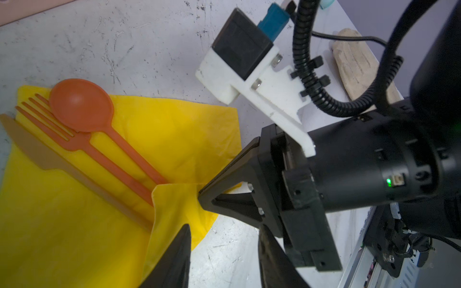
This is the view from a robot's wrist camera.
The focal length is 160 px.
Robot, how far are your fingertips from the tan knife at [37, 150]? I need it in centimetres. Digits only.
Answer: 16.4
